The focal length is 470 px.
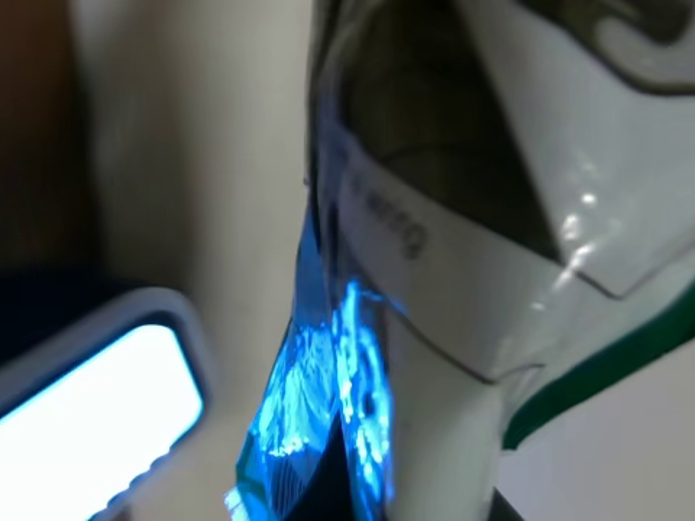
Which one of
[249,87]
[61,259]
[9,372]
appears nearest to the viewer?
[9,372]

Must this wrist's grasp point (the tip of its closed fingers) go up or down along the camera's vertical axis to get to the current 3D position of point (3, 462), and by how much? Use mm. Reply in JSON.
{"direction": "down", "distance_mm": 28}

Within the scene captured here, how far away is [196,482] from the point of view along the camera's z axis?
0.972ft

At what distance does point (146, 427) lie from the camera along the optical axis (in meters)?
0.196

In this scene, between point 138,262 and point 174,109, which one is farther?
point 138,262

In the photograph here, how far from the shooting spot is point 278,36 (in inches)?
7.85

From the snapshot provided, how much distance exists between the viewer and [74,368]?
162mm

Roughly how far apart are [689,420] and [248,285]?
207mm

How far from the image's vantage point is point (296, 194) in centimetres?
21.8

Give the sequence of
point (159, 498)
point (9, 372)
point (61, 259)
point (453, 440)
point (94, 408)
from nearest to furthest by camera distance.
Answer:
1. point (453, 440)
2. point (9, 372)
3. point (94, 408)
4. point (61, 259)
5. point (159, 498)

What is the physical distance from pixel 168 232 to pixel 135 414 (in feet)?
0.308

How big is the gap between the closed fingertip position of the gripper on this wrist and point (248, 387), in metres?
0.180

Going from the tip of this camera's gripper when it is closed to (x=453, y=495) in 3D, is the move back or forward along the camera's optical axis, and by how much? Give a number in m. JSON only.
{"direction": "back", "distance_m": 0.038}

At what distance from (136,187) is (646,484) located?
27.9cm

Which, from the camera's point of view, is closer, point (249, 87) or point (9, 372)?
point (9, 372)

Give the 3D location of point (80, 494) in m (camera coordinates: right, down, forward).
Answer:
(-0.097, 0.085, 0.179)

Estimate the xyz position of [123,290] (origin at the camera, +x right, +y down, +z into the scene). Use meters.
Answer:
(-0.080, 0.011, 0.176)

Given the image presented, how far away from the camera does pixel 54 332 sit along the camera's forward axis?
0.157 metres

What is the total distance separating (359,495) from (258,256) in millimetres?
183

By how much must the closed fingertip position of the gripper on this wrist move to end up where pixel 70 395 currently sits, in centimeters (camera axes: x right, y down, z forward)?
(-9.9, 1.1, 6.9)

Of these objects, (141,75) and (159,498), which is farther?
(159,498)

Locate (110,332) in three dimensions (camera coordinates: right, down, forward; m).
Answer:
(-0.081, 0.025, 0.169)

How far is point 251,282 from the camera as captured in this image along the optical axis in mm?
240

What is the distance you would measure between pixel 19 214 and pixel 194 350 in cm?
10.2

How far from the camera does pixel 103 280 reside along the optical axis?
0.606ft

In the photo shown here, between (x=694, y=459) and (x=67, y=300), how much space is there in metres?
0.258

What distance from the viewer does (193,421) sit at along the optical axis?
217mm
